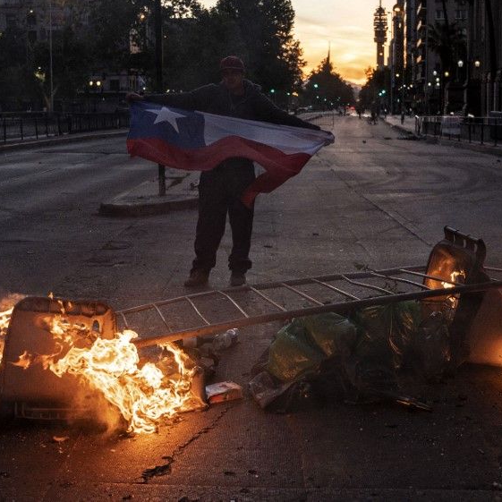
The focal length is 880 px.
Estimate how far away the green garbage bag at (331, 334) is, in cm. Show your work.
Edge pixels: (308, 316), (338, 353)
Real size ≈ 26.1 cm
Size in pixels = √((338 − 308)² + (353 − 316)²) = 48 px
Distance = focal length × real size / size in pixels = 880 × 26.1 / 48 = 478.5 cm
